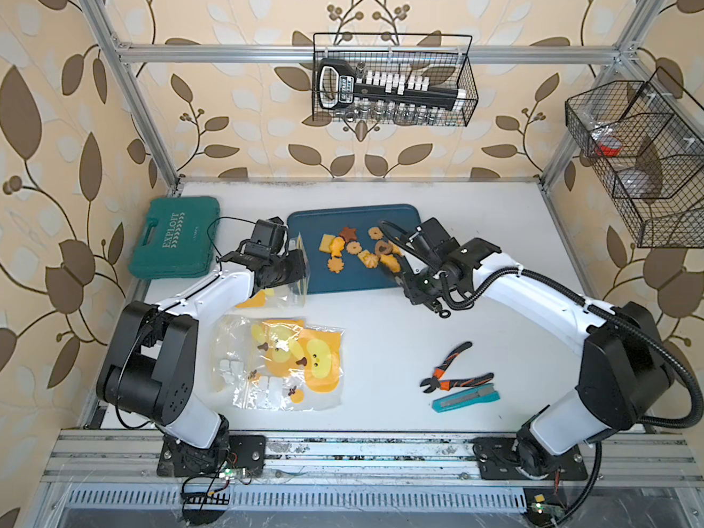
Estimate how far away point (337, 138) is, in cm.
115.1
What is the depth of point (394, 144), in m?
1.17
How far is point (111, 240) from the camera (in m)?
0.96
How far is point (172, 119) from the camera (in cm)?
111.2
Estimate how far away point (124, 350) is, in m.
0.47
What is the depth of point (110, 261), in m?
0.95
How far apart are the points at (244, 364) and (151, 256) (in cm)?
39.5
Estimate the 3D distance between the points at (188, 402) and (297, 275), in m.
0.37
